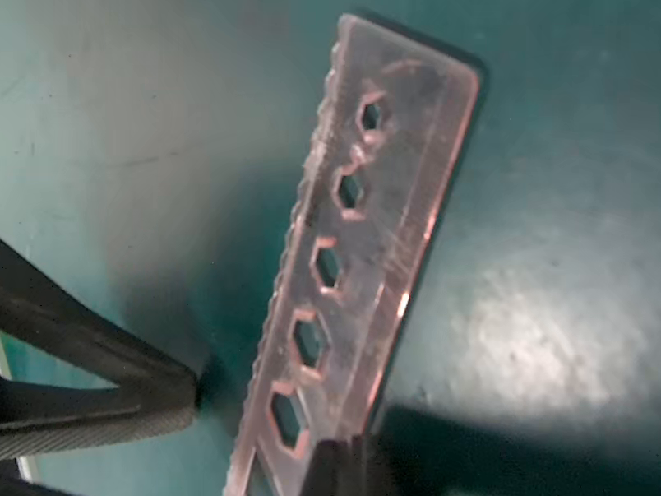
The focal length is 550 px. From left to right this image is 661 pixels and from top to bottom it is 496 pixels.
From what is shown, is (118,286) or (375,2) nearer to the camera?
(375,2)

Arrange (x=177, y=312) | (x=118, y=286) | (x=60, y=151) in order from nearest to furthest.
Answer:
(x=177, y=312)
(x=118, y=286)
(x=60, y=151)

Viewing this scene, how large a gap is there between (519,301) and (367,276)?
27 mm

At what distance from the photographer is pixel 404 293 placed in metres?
0.093

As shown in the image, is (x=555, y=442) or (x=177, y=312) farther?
(x=177, y=312)

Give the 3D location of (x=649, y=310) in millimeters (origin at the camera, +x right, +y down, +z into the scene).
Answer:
(38, 7, 68)

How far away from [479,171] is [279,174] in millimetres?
46

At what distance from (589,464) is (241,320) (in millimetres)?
76

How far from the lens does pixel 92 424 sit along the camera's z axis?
0.469ft

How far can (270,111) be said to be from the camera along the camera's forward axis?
113 mm

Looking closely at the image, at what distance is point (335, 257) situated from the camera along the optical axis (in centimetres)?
10.3

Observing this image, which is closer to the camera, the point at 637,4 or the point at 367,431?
the point at 637,4

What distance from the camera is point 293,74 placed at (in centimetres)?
10.6

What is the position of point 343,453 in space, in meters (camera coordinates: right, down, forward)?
(0.002, 0.030, 0.095)

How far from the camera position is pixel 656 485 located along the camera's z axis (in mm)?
71

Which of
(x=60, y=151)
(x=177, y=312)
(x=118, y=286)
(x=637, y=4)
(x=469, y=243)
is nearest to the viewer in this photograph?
(x=637, y=4)

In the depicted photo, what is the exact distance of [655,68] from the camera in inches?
2.45

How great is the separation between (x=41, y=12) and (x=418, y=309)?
0.210 m

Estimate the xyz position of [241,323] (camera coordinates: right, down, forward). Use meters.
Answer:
(-0.020, 0.015, 0.129)

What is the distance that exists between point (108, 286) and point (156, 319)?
34 mm

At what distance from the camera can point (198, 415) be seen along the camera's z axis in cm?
14.9

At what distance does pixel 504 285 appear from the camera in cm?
8.1
